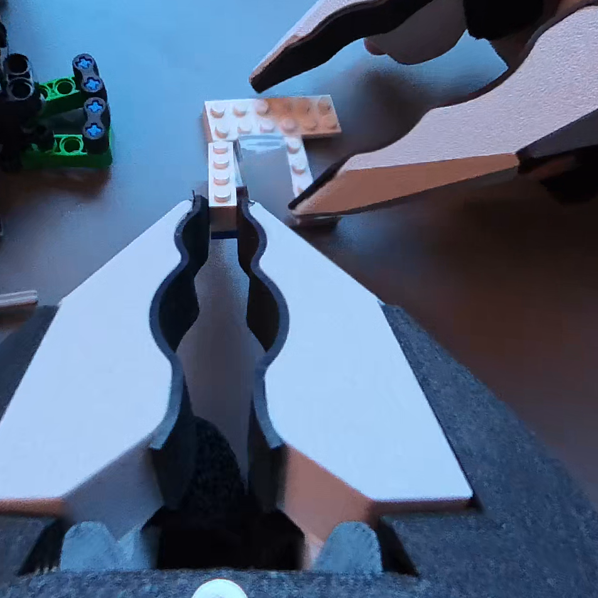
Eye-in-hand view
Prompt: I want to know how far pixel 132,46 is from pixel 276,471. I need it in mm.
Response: 162 mm.

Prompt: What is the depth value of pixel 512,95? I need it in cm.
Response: 13.6 cm.

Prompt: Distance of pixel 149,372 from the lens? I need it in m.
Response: 0.080 m.

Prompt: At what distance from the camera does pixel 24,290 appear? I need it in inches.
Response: 5.5 in.

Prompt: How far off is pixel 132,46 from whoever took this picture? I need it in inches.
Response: 6.7 in.

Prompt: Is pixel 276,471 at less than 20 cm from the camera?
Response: Yes.

